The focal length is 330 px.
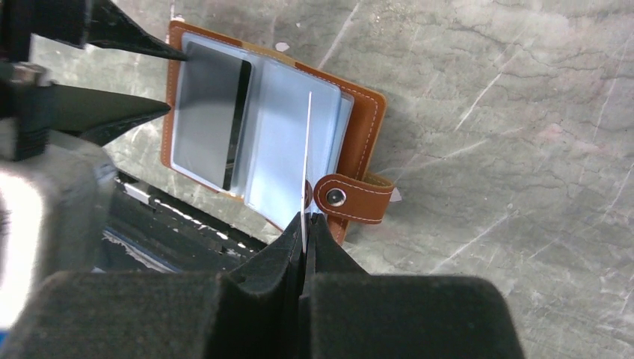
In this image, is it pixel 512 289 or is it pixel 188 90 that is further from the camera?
pixel 188 90

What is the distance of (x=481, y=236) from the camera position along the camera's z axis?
0.568 feet

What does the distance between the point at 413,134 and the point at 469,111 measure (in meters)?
0.029

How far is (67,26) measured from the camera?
4.02 inches

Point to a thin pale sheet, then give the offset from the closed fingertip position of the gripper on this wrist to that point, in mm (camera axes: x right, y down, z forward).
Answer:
[306, 149], offset (-3, -33, 20)

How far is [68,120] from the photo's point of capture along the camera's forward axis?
139mm

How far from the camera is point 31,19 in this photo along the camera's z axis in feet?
0.312

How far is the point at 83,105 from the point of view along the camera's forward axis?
0.158 m

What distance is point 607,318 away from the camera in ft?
0.525

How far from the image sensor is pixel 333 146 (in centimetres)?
16.6

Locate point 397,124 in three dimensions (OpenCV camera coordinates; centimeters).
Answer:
(4.0, -2.9, 17.3)

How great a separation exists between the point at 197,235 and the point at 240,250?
0.043 meters

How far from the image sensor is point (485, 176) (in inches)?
6.41

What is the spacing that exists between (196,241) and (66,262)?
19.9 cm

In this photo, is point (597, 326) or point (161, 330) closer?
point (161, 330)

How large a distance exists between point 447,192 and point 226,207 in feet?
0.511

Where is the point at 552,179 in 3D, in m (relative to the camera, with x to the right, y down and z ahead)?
(0.108, 0.001, 0.151)

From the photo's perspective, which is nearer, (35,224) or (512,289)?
(35,224)
